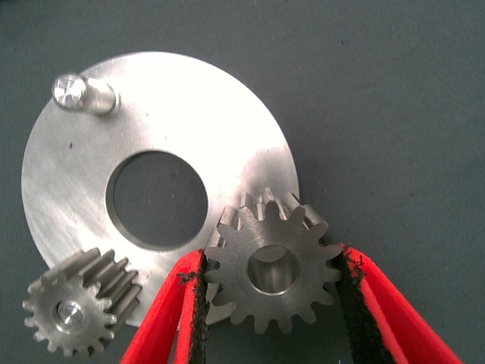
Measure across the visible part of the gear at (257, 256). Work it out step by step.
Physical span ~ 3.6 cm
Edge pixels: (211, 239), (324, 282)
Span in the image = sqrt((324 - 211)**2 + (282 - 239)**2) = 121 px
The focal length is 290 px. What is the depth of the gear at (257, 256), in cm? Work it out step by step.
Distance from the camera = focal length * physical span / span in the image = 290 * 3.6 / 121 = 8.6 cm
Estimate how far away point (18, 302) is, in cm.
16.2
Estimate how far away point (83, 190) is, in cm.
14.1
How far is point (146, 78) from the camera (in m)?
0.13
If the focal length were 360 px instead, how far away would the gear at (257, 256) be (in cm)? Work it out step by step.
Distance from the camera = focal length * physical span / span in the image = 360 * 3.6 / 121 = 10.7 cm
